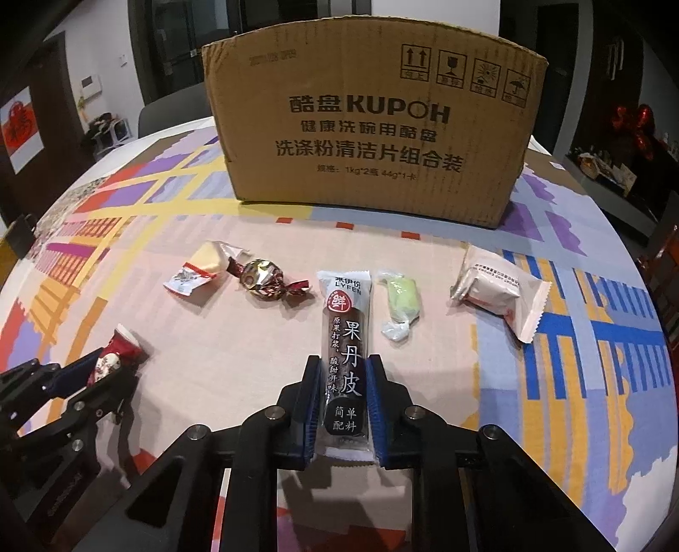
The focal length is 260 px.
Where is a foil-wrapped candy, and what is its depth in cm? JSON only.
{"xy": [260, 277], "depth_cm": 14.7}
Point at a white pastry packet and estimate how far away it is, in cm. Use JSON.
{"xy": [489, 280], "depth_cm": 12.7}
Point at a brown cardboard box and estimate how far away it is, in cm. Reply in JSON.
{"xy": [408, 116], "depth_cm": 13.3}
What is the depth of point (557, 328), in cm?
13.4
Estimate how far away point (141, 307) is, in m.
0.154
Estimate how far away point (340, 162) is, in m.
0.172
